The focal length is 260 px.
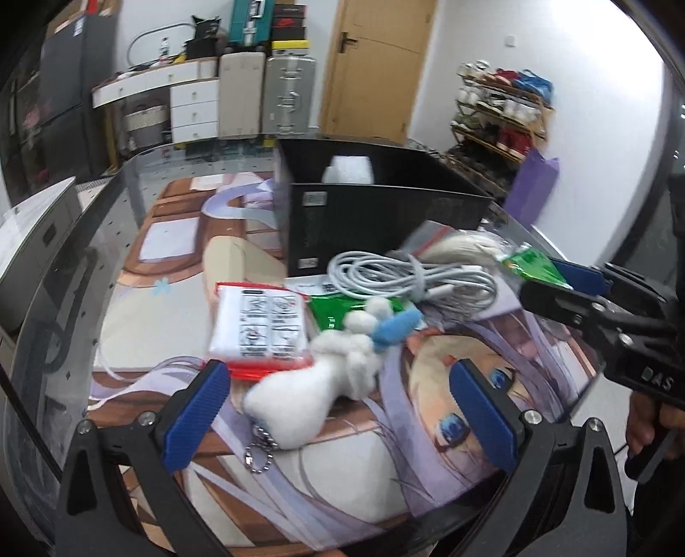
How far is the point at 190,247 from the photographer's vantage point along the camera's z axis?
204 mm

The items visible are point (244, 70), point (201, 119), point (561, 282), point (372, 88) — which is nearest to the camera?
point (561, 282)

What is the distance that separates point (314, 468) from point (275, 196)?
21.9 centimetres

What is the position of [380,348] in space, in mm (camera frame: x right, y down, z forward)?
(21, 34, 134)

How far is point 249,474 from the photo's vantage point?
96 mm

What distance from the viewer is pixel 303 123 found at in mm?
1630

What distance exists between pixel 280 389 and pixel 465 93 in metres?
1.98

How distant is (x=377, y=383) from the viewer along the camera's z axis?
145 mm

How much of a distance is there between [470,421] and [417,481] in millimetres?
53

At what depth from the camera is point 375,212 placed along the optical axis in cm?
17.9

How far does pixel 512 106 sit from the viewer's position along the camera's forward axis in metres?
1.01

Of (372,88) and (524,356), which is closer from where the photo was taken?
(524,356)

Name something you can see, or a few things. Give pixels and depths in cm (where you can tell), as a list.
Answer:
- coiled white cable (407,277)
- red-edged white packet (259,328): 13.2 cm
- white plush keychain toy (317,386): 11.3 cm

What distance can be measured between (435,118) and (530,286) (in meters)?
2.60

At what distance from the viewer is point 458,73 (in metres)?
1.28

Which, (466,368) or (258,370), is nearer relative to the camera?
(466,368)

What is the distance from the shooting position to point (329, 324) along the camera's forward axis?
16.1cm

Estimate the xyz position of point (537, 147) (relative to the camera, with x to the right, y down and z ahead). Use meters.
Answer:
(1.187, -0.828, 1.092)
